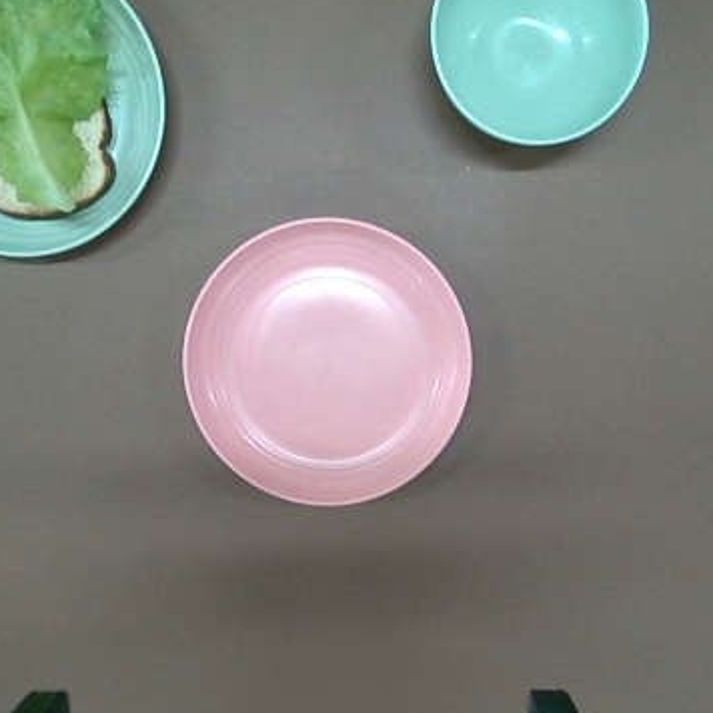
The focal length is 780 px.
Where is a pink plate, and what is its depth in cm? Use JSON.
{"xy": [327, 359], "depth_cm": 55.4}
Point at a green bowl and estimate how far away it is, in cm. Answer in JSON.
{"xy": [537, 33], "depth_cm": 52.0}
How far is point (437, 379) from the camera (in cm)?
54.5
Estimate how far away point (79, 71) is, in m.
0.51
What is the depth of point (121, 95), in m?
0.53
